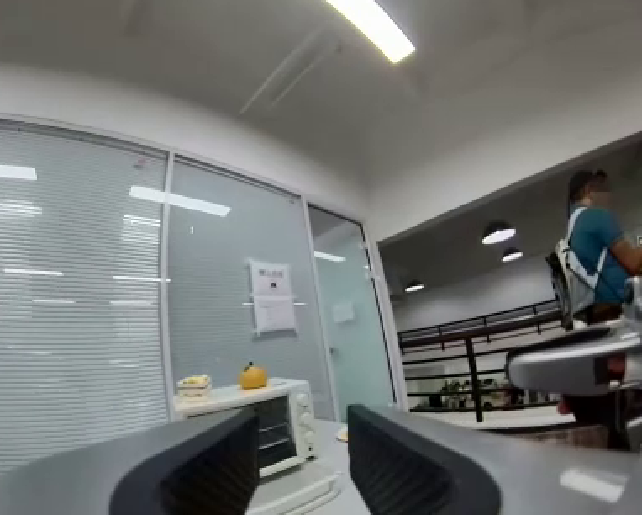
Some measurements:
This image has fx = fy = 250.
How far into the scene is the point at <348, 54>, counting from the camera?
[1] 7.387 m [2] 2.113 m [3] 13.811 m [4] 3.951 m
2

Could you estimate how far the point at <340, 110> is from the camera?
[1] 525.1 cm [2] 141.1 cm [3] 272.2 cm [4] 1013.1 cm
3

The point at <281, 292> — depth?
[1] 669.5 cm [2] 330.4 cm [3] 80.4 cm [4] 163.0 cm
4

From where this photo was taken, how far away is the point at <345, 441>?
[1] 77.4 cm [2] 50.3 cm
1

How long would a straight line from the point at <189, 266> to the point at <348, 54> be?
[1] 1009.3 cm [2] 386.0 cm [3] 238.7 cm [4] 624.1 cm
3

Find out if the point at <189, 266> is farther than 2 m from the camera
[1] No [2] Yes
1

